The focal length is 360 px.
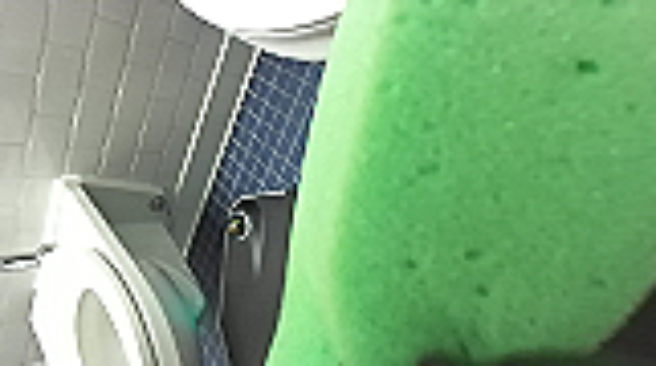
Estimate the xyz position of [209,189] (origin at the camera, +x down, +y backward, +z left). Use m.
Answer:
(0.021, -1.203, 0.402)

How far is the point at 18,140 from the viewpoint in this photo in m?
0.759

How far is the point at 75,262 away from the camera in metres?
0.718

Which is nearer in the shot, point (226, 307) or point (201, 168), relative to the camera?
point (226, 307)

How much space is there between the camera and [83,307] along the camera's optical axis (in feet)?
2.573

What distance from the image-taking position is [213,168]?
3.844 feet

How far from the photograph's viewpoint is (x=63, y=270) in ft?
2.449

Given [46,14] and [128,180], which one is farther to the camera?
[128,180]

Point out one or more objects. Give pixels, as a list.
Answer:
- bright green soft sponge [478,197]

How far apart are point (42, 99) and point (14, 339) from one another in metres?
0.703

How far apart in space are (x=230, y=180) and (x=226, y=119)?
193 mm

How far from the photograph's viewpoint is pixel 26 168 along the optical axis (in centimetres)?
79.7

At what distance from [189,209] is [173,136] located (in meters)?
0.286

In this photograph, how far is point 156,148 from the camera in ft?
3.277

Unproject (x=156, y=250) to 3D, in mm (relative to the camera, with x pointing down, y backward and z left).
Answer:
(190, -988, 482)

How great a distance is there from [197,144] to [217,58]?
0.861ft

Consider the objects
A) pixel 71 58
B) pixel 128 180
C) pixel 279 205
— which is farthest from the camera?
pixel 128 180

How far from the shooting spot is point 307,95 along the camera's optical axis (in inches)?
36.72
